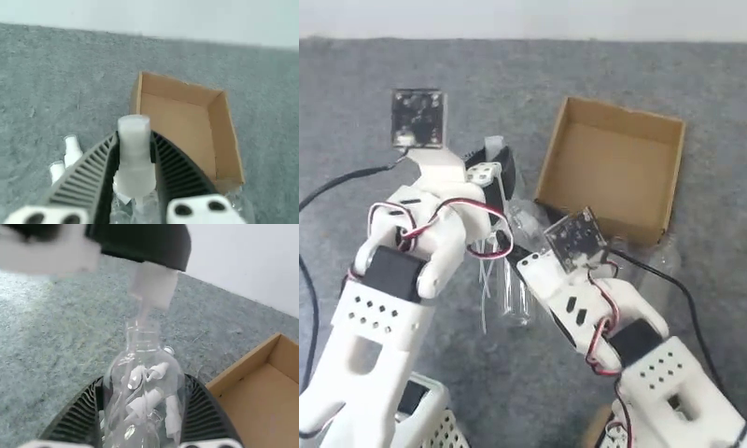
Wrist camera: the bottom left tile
Q: Is point (52, 337) nearer the camera than point (256, 270), or is it the reverse? Return JSON.
A: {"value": "point (52, 337)"}
Q: How far does point (256, 388) lie from the point of view of this shot? (in millimeters) Return JSON.
A: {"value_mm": 271}
Q: Give the depth of point (158, 233) relative to the camera. (in millimeters) Return JSON.
A: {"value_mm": 76}
Q: distance from camera to point (98, 385)? (in millimeters) Return JSON.
A: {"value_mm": 108}
Q: Give me the depth of point (253, 337). (in millimeters) Return JSON.
A: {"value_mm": 344}
